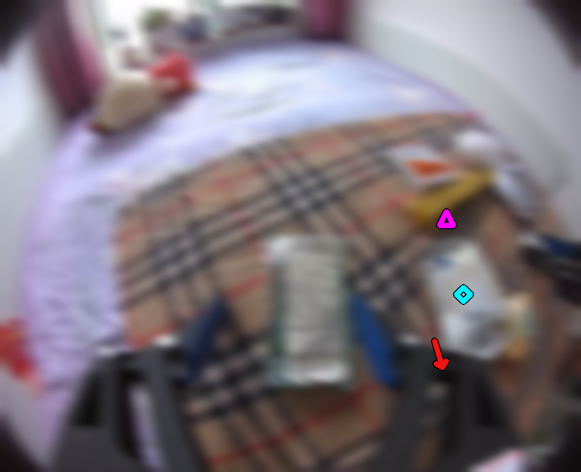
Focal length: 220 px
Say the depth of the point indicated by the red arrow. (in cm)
In this image, the depth of the point indicated by the red arrow is roughly 5.8 centimeters.
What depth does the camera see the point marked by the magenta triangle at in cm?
From where the picture was taken, the point marked by the magenta triangle is about 15.1 centimeters away.
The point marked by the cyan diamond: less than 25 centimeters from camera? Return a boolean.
true
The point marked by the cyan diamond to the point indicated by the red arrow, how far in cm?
The estimated distance from the point indicated by the red arrow to the point marked by the cyan diamond is 7.5 centimeters.
